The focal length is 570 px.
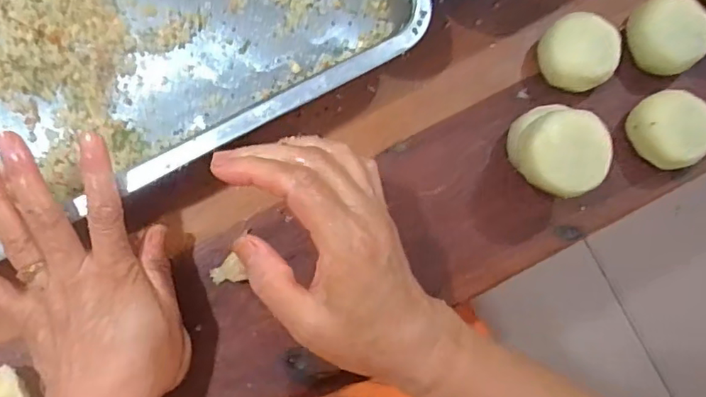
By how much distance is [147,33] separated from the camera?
39.9 cm

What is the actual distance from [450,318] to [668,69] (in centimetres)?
24.2

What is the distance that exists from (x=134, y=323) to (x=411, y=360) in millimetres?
158

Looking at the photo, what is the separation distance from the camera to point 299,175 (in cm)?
27.2

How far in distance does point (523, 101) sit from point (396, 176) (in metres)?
0.108

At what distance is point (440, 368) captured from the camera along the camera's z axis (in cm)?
29.6

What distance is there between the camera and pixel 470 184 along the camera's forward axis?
397mm

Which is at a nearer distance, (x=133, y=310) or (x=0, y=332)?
(x=133, y=310)

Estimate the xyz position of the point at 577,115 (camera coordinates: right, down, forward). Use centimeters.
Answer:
(14.0, -5.1, 35.9)

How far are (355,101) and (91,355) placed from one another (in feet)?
0.780

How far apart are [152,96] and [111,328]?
16.7 cm

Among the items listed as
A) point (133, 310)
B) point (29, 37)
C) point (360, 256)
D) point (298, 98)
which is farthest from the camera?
point (29, 37)

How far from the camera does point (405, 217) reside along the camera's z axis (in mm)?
397

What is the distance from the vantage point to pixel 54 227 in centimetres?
32.8

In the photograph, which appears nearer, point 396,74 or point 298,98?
point 298,98

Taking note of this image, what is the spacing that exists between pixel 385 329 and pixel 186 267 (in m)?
0.168

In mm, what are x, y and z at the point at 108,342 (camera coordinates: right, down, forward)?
(-138, 81, 315)

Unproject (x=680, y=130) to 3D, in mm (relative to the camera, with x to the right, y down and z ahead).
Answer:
(220, -46, 388)

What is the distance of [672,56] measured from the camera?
0.397 meters

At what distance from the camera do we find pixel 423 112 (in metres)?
0.409

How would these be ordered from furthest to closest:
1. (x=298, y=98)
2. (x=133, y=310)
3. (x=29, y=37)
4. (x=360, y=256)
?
1. (x=29, y=37)
2. (x=298, y=98)
3. (x=133, y=310)
4. (x=360, y=256)

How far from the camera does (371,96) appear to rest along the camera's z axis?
411 mm

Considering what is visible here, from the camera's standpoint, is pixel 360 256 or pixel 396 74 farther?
pixel 396 74
